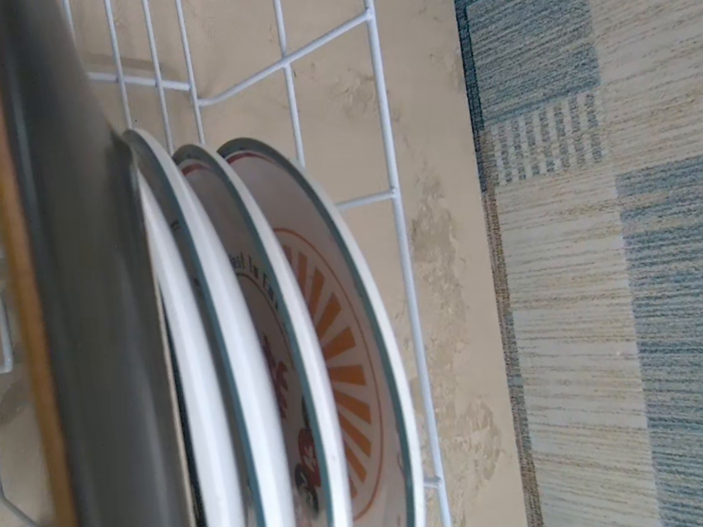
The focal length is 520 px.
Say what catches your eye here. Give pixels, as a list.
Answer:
- square plate (73, 274)

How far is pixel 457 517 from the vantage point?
540 millimetres

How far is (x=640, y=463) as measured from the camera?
2.140ft

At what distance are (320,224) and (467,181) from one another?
0.471 metres

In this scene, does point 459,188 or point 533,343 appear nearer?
point 459,188

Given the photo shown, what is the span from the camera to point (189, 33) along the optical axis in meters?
0.342

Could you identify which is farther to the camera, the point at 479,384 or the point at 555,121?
the point at 555,121

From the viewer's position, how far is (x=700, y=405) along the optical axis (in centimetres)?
62.2

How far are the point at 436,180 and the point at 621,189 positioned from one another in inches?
7.41

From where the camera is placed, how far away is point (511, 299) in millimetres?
711

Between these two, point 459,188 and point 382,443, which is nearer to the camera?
point 382,443

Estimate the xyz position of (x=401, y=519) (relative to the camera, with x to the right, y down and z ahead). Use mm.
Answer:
(13, 66, 150)

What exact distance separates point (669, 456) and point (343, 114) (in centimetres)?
46.5

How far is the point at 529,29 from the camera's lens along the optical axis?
674mm

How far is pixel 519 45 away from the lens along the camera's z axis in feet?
2.237

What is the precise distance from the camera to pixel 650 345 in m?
0.639

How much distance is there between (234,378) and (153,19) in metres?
0.281

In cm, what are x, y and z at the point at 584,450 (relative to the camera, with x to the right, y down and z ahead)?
(24.2, 19.9, 68.0)
